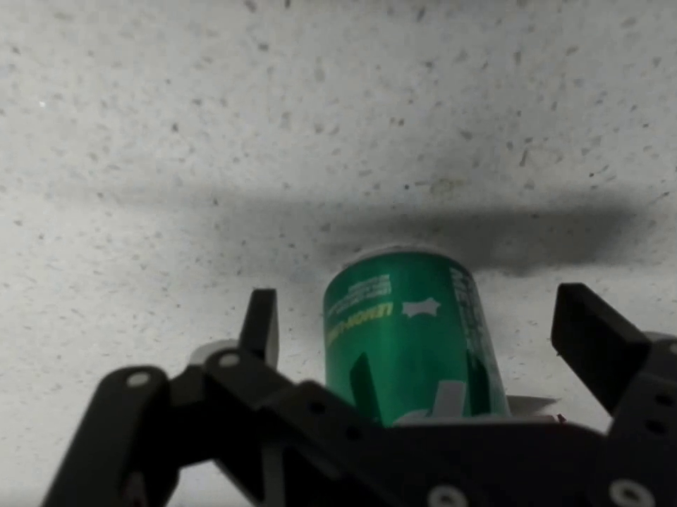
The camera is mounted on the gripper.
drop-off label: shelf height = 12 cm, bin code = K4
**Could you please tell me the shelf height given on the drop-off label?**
The shelf height on the label is 12 cm.

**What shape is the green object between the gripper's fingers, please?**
It is cylindrical.

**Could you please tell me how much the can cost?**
I can't tell the can's price from the photo.

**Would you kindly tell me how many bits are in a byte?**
Eight bits

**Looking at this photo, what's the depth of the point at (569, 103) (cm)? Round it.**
14 cm.

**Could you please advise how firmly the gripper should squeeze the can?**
Gently, to avoid denting it

